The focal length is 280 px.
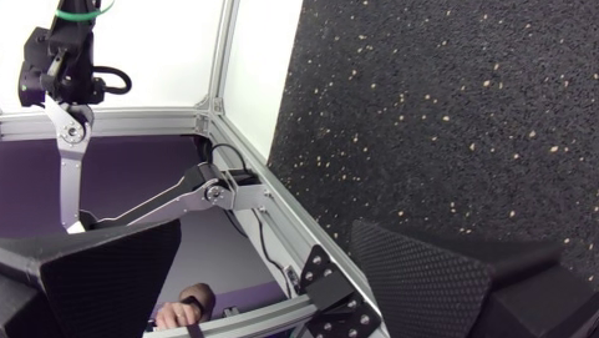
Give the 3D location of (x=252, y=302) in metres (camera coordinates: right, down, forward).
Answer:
(-0.273, 0.825, 1.591)

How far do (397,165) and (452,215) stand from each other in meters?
0.090

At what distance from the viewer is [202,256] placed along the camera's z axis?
158.5cm

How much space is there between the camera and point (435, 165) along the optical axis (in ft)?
0.919

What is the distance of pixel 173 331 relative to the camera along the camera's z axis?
25.2 cm

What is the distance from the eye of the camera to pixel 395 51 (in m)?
0.305

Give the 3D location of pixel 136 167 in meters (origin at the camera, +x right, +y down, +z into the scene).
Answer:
(-1.279, 0.003, 1.969)

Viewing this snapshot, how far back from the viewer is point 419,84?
0.286 meters

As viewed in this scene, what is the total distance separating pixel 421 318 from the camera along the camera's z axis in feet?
0.206

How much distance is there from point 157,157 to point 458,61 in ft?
7.531

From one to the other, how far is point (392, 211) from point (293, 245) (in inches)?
8.35

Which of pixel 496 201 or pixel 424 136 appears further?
pixel 424 136

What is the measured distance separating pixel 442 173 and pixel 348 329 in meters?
0.252

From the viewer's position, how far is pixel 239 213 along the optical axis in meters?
0.763

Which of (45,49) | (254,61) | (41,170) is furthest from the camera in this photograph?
(41,170)

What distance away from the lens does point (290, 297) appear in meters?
0.540

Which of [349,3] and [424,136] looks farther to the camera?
[349,3]

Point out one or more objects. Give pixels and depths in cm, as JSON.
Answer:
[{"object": "black mat", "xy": [481, 67], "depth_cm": 22.1}]
